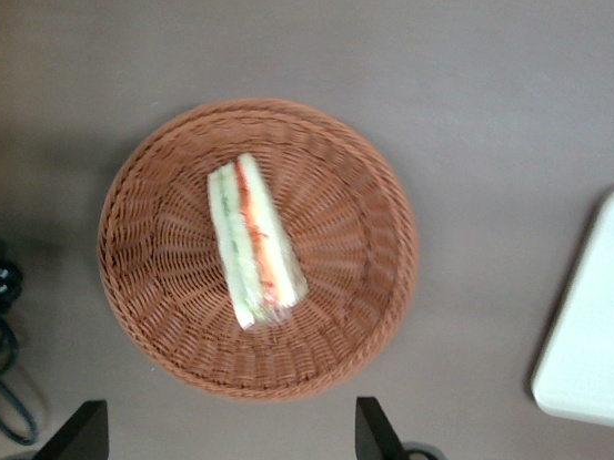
Input: Give an estimate of the distance between the wedge sandwich at pixel x=254, y=247 and the round wicker basket at pixel x=148, y=297. (in centimeters)
Output: I get 15.3 cm.
Input: Would you say the round wicker basket is wider than 50 cm? Reply YES or NO.
Output: NO
Input: For a two-finger grasp, how wide is the wedge sandwich, in centimeters?
Output: Best guess: 5.8 cm.
Input: Which one's nearer, the round wicker basket or the wedge sandwich?
Output: Looks like the wedge sandwich.
